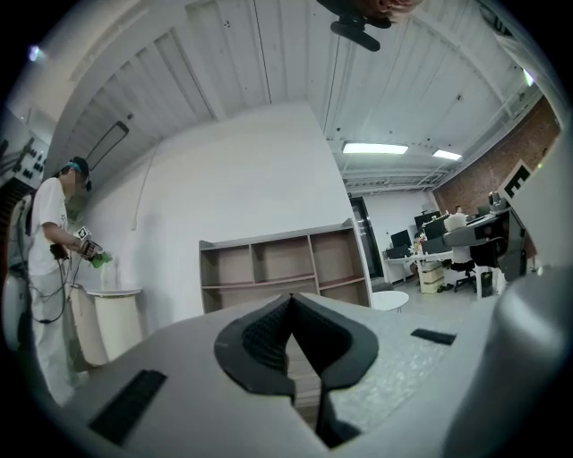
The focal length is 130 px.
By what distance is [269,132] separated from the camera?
109.6 centimetres

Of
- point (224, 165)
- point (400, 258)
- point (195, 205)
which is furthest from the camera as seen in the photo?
point (400, 258)

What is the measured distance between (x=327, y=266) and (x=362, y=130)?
6.714 feet

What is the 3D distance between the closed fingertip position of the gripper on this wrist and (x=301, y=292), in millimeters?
707

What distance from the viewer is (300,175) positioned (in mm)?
943

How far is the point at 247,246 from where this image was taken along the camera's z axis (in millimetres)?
741

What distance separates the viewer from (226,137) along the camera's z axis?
3.667 ft

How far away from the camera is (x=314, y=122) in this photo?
1120mm

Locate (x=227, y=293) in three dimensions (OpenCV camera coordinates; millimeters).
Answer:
(-365, 416, 742)

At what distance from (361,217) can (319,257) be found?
141.02 inches

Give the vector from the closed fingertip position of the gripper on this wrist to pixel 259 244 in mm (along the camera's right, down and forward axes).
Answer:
(-166, 50, 640)

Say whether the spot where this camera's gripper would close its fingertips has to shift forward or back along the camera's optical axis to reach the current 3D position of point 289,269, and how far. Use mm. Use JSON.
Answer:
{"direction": "forward", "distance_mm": 668}

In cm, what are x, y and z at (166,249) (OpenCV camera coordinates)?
(-93.4, 17.7, 84.0)

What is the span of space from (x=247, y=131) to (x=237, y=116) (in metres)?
0.360

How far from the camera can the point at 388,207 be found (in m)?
3.593

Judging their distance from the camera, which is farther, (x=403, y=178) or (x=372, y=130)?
(x=403, y=178)

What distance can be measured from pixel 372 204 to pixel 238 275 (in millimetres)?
4183

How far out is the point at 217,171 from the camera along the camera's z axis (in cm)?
100.1

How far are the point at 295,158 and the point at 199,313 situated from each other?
1.313 m

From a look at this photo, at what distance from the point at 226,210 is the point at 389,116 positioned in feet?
8.654

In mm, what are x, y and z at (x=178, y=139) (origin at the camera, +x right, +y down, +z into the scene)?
(-1308, -1045, 1200)

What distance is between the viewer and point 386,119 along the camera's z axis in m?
1.500

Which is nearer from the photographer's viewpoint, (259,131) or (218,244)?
(218,244)

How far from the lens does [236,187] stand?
942 mm

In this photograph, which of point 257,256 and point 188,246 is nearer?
point 257,256

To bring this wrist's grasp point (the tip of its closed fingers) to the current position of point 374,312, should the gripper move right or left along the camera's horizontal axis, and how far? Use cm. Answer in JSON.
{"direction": "right", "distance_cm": 4.2}

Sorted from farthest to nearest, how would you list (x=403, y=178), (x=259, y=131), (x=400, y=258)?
(x=403, y=178) > (x=400, y=258) > (x=259, y=131)
